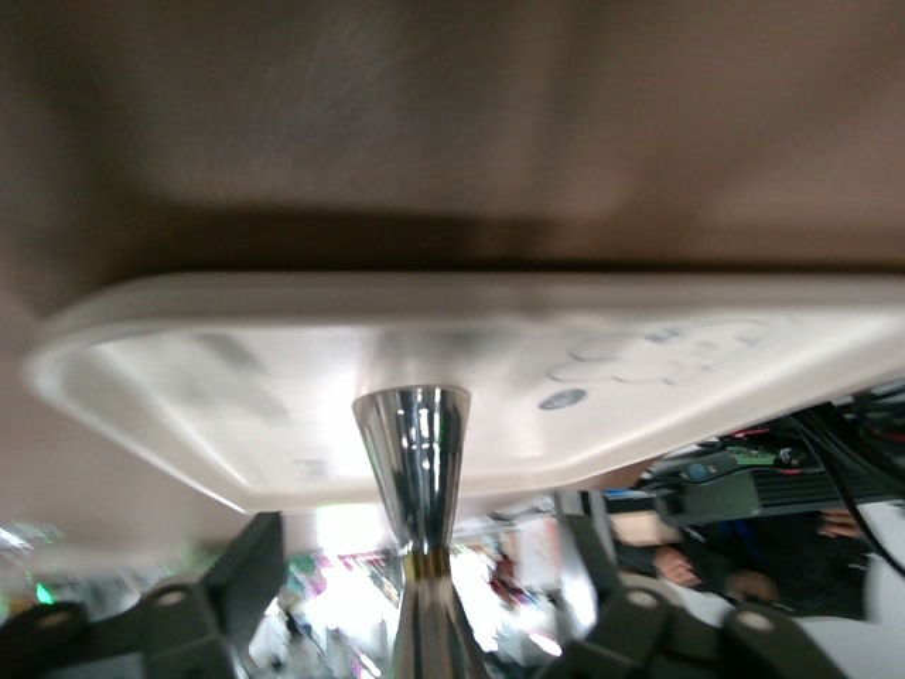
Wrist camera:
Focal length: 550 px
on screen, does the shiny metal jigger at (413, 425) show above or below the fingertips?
The shiny metal jigger at (413, 425) appears above the fingertips in the camera image.
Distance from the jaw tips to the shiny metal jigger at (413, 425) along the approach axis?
About 7 mm, forward only.
